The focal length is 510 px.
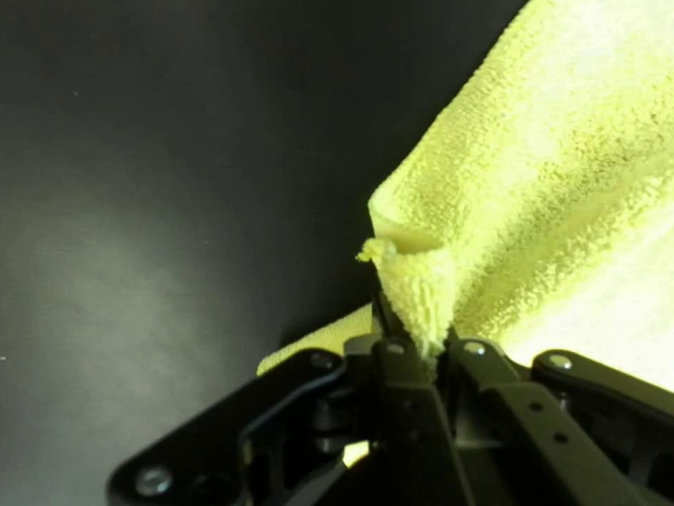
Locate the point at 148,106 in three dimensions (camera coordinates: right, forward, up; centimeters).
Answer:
(-7.6, 20.3, 5.9)

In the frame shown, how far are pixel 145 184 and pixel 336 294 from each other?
0.303 ft

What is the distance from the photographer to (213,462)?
0.087 metres

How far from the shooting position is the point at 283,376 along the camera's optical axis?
114 millimetres

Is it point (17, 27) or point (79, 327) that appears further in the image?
point (79, 327)

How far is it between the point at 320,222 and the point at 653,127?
0.404ft

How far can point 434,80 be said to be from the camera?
0.195 m

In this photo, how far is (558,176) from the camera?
19.0 centimetres

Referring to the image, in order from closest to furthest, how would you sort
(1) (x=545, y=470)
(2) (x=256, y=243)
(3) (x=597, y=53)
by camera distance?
1. (1) (x=545, y=470)
2. (3) (x=597, y=53)
3. (2) (x=256, y=243)

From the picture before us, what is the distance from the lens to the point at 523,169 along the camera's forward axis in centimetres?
19.0

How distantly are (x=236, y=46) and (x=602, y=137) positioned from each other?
137 millimetres

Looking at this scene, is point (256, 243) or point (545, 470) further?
point (256, 243)

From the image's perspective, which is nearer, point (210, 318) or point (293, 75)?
point (293, 75)

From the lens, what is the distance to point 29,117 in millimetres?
207

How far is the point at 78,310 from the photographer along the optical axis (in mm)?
229

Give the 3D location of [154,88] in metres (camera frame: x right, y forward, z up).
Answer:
(-0.073, 0.201, 0.065)

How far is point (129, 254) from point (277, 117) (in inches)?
3.47

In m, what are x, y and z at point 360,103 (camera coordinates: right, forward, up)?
(0.009, 0.198, 0.057)

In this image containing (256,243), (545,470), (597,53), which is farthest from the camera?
(256,243)

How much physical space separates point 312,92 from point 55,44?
0.103 metres

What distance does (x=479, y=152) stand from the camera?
0.624 feet

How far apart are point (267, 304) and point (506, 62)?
5.24 inches

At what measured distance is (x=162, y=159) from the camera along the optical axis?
20.8 centimetres
